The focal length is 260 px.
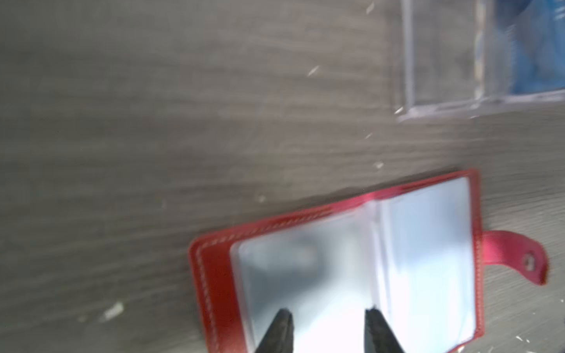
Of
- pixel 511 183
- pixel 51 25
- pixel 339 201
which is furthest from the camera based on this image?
pixel 511 183

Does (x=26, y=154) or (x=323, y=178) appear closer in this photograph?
(x=26, y=154)

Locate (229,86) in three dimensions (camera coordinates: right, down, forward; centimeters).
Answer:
(-1.9, -3.3, 10.7)

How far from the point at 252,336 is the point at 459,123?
153 mm

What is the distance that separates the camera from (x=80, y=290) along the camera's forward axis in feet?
0.326

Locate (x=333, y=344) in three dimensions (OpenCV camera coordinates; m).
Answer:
(0.026, 0.077, 0.126)

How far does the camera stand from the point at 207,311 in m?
0.111

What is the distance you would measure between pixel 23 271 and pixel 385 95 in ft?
0.493

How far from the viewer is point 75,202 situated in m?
0.097

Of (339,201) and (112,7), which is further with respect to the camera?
(339,201)

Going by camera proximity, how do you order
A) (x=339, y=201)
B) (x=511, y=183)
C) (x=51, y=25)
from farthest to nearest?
(x=511, y=183) > (x=339, y=201) > (x=51, y=25)

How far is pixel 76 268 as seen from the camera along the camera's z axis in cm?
9.9

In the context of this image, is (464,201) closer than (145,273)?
No

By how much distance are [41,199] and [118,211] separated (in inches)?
0.79

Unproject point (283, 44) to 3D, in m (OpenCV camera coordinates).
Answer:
(0.001, -0.052, 0.111)

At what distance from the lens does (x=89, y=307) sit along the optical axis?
100 millimetres

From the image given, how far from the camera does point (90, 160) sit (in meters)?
0.098

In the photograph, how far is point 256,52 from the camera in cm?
10.9

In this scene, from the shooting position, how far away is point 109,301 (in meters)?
0.102

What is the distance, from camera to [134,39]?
0.099 meters

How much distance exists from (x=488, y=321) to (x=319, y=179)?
6.43 inches

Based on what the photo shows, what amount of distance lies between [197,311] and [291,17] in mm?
118

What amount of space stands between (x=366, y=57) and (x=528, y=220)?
0.560 feet
